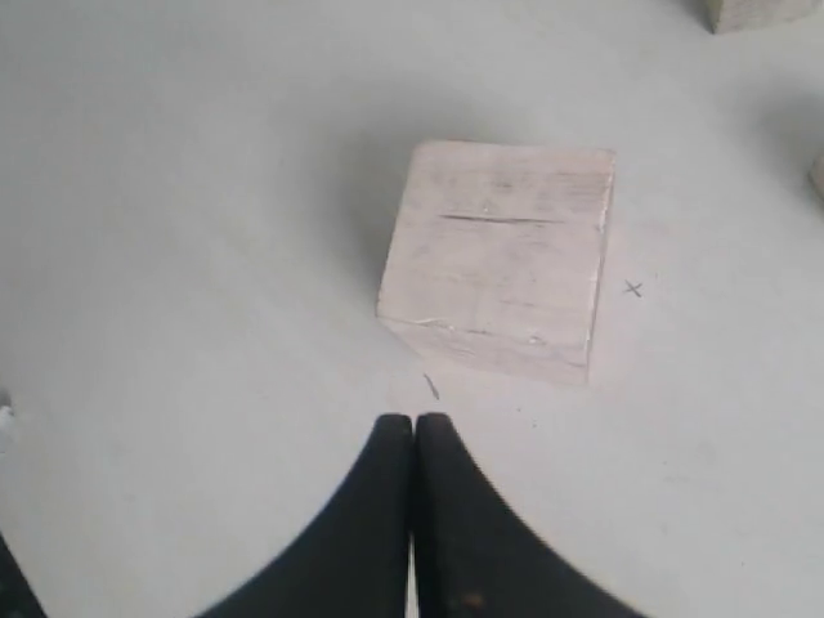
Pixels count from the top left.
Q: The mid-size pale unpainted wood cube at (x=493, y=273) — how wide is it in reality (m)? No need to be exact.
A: 0.08
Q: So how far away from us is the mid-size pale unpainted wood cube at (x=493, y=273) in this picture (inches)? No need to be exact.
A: 9
